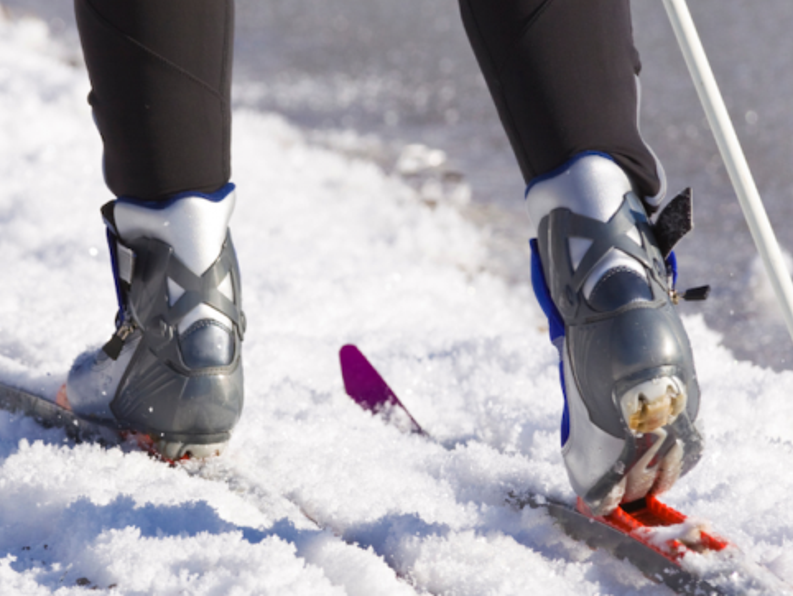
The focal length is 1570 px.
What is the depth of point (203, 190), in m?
1.383
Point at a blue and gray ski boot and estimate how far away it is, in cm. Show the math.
Location: (617, 331)
Edges: (591, 153), (637, 499)
Apparent size = √((637 - 591)² + (499 - 153)²) = 349 px
True size ≈ 27.0 cm
Distance from the camera = focal length × true size / apparent size = 1570 × 27.0 / 349 = 121.5 cm
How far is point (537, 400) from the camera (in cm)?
162.6
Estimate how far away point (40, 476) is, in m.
1.390
